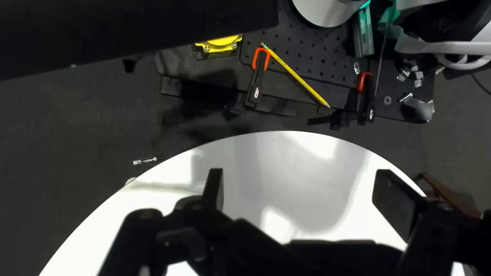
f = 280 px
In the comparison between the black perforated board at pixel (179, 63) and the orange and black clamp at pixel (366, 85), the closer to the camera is the black perforated board.
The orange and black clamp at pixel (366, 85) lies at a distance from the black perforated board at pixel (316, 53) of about 13.3 cm.
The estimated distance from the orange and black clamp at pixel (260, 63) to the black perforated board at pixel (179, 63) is 15.4 cm.
